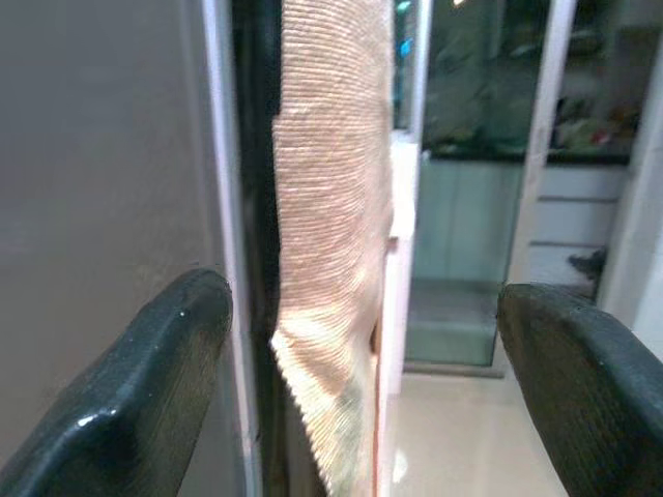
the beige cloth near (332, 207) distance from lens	14 centimetres.
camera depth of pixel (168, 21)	12 centimetres.
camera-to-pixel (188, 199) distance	14 centimetres.
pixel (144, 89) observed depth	13 centimetres.
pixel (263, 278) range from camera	15 centimetres.
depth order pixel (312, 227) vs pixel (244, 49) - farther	Pixel (312, 227).
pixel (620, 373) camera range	6 centimetres.
